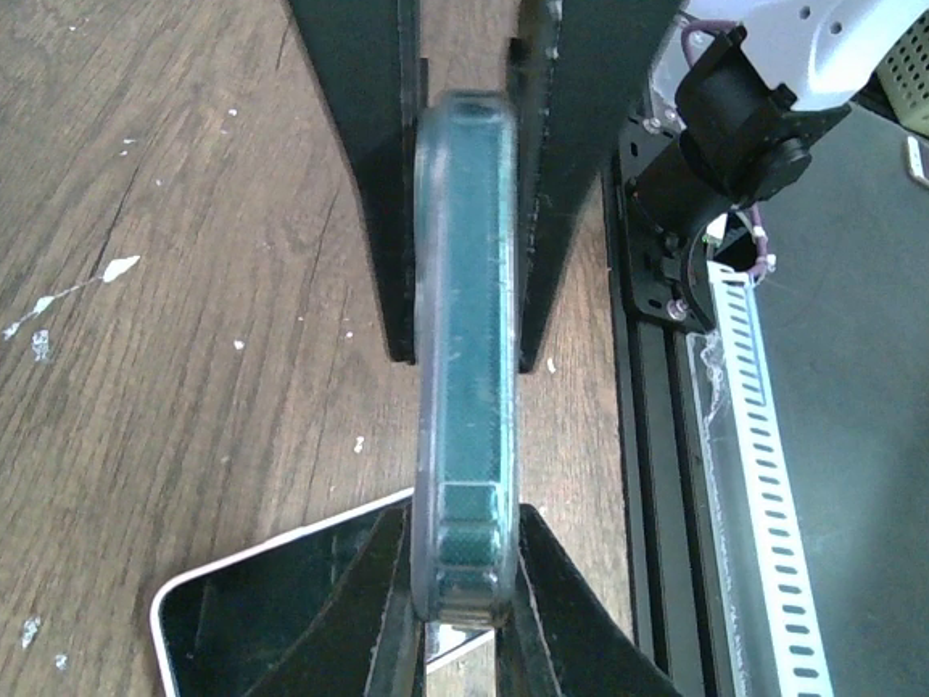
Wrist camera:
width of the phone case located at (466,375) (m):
0.01
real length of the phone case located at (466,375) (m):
0.07
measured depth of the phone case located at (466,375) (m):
0.07
